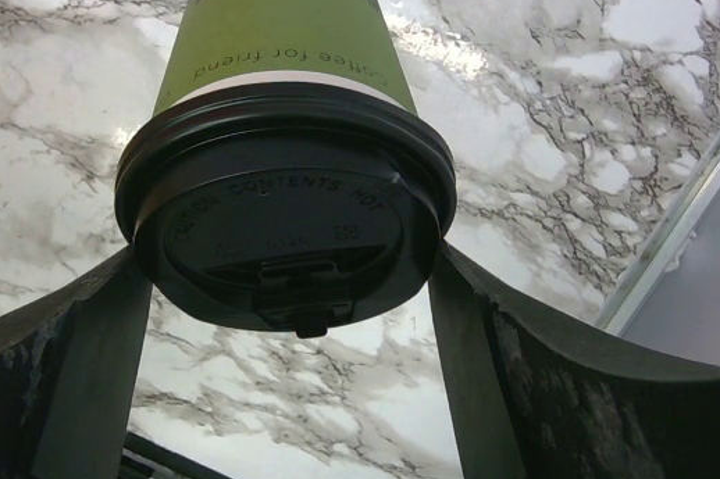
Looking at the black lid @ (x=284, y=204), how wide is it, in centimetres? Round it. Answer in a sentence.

I'd say 8 cm.

